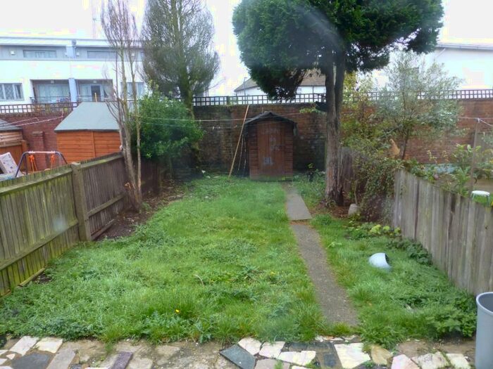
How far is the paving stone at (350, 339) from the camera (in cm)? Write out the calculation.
Endpoints: (343, 339), (357, 336)
Physical size: about 12.1 cm
Apparent size = sqrt((357 - 343)^2 + (339 - 336)^2) = 14 px
Focal length: about 340 px
Distance = focal length * physical size / apparent size = 340 * 12.1 / 14 = 293.9 cm
